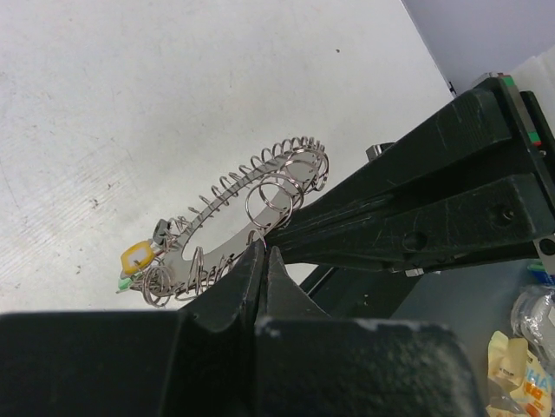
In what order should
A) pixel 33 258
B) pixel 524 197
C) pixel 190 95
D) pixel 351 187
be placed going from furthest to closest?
pixel 190 95 > pixel 33 258 > pixel 351 187 > pixel 524 197

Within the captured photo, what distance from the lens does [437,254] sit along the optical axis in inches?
5.63

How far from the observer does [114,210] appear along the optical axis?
0.41 m

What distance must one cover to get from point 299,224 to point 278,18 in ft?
1.52

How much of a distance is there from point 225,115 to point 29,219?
0.27 metres

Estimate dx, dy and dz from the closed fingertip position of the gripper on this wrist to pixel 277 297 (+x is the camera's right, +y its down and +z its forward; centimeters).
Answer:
(0.5, 0.4, -6.3)

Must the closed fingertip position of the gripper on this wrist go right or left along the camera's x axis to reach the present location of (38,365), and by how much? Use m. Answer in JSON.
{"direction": "left", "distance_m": 0.016}

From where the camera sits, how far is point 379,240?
15.3 centimetres

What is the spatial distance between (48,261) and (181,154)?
0.656 ft

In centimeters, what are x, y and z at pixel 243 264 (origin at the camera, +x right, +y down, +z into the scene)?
(-1.1, 1.7, 11.5)

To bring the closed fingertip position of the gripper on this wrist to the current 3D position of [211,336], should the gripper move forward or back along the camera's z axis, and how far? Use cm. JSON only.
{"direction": "back", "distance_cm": 10.7}

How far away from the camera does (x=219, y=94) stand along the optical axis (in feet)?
1.56

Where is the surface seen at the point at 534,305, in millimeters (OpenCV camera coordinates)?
(522, 187, 680)

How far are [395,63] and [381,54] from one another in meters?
0.04

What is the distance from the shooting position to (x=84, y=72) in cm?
40.7

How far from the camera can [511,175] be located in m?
0.13

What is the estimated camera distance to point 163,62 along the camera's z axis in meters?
0.45

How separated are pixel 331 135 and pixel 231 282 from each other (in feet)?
1.59

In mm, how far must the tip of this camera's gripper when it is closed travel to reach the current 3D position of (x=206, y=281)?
56

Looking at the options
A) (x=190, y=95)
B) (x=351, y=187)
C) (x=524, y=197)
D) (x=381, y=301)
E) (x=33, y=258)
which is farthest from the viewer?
(x=381, y=301)

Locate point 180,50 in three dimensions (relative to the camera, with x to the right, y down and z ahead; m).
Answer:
(-0.128, -0.218, 0.457)

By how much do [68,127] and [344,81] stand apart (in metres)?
0.41

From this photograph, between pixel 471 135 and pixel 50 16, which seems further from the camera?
pixel 50 16

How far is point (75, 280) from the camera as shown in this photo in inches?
15.46

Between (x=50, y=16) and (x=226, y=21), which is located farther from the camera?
(x=226, y=21)

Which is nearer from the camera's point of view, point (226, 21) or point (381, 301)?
point (226, 21)

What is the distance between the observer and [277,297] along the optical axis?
0.09 m
